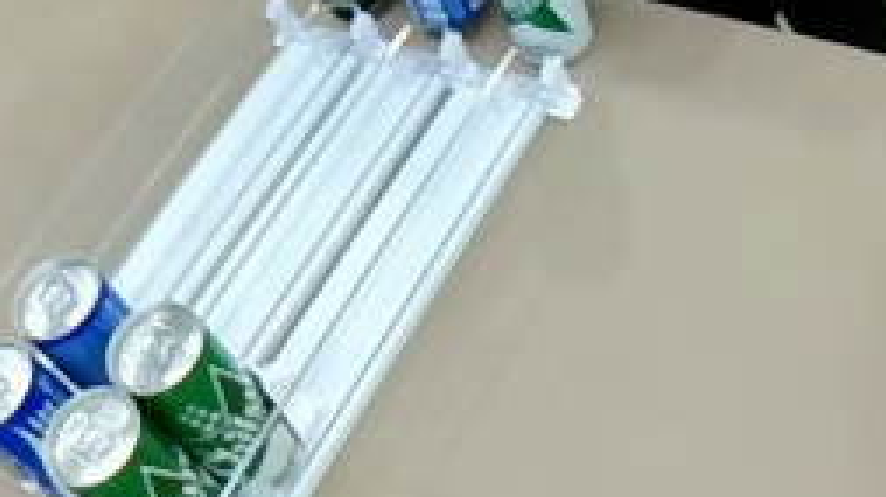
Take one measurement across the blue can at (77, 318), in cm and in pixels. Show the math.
True span ≈ 4.8 cm
Opposite edges: (42, 354), (109, 287)
Span in the image = √((109 - 42)² + (354 - 287)²) = 95 px
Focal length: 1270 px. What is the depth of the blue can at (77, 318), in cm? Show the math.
Depth = focal length × true span / span in the image = 1270 × 4.8 / 95 = 64.2 cm
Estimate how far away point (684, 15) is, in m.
0.81
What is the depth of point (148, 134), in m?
0.89
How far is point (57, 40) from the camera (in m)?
0.98
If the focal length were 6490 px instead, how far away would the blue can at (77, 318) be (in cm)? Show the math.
Depth = focal length × true span / span in the image = 6490 × 4.8 / 95 = 327.9 cm
